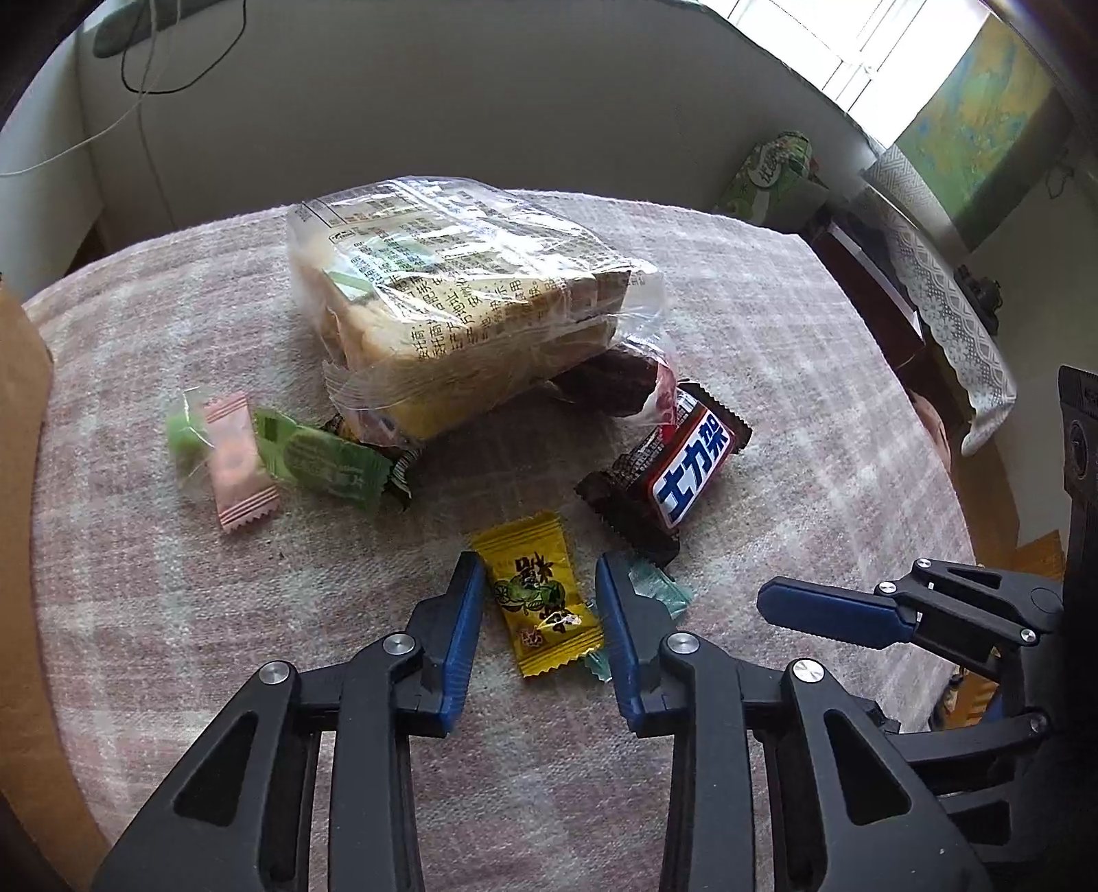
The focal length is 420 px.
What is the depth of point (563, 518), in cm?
14.1
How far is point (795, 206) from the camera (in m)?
0.624
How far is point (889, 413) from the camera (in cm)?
24.7
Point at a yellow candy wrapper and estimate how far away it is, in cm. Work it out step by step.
Pixel: (550, 624)
Opposite edges: (501, 607), (574, 578)
Apparent size = √((574 − 501)² + (607 − 578)²) = 79 px
Actual size ≈ 2.3 cm
Distance = focal length × actual size ÷ apparent size = 420 × 2.3 ÷ 79 = 12.2 cm
